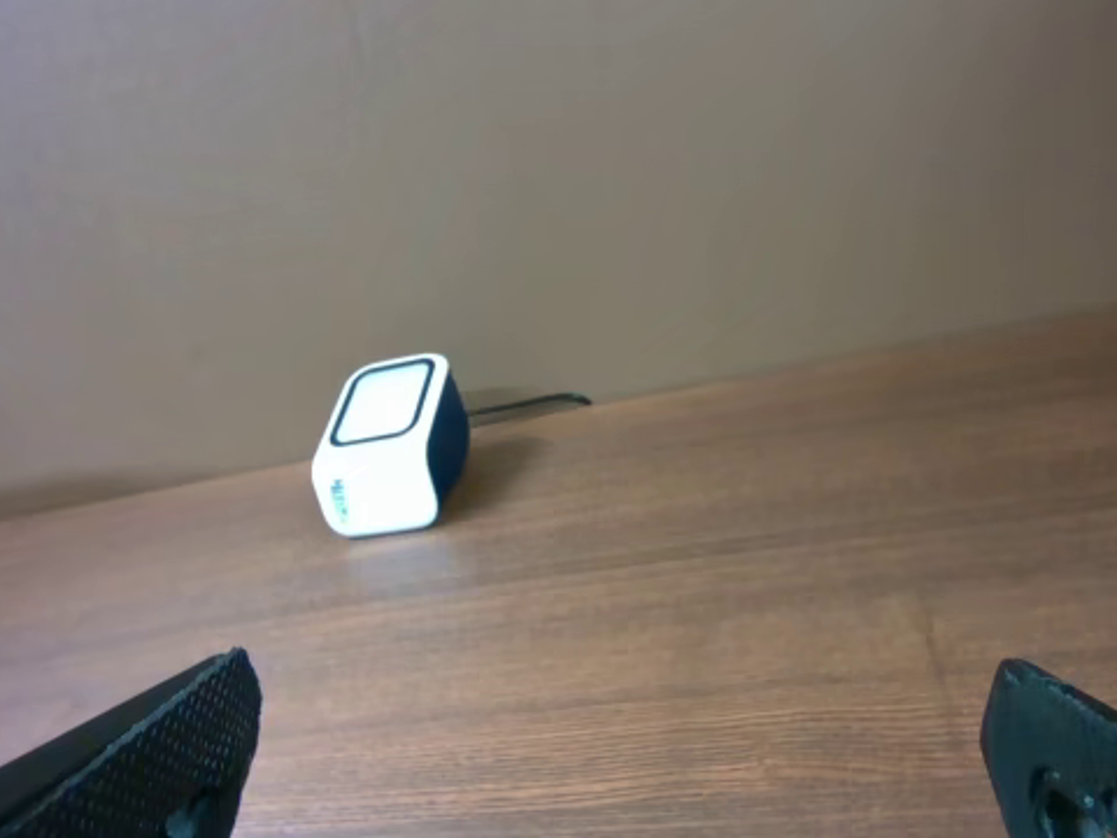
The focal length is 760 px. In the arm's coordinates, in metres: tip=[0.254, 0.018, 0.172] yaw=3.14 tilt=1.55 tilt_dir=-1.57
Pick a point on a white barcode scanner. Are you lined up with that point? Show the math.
White barcode scanner: at (387, 448)
Going straight down, the gripper lands: below the picture
Gap right in the picture ≈ -0.197 m
Gap up in the picture ≈ 0.382 m
Picture right, in the arm's axes = (cos(yaw), sin(yaw)) = (cos(3.14), sin(3.14)) = (-1.000, 0.002)
Picture up, in the arm's axes = (-sin(yaw), cos(yaw)) = (-0.002, -1.000)
Move = gap right × picture right + gap up × picture up = -0.197 × (-1.000, 0.002) + 0.382 × (-0.002, -1.000) = (0.196, -0.382) m
Target = tip + move = (0.254, 0.018) + (0.196, -0.382) = (0.450, -0.364) m
Length of the move = √(0.196² + (-0.382)²) = 0.429 m
Lined up (within 0.02 m)? 0.429 ≥ 0.02, so no
